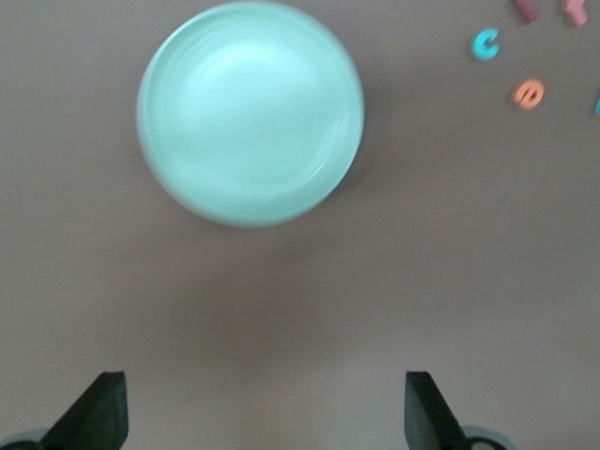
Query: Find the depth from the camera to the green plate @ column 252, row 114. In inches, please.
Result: approx. 17.0in
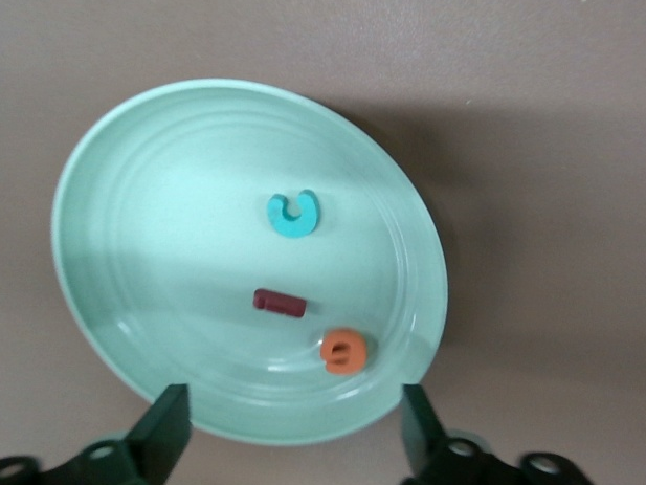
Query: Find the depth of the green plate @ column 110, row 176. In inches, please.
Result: approx. 7.6in
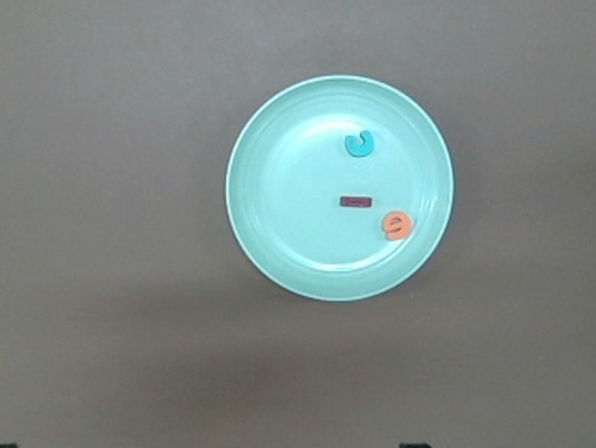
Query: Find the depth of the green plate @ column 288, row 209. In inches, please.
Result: approx. 22.8in
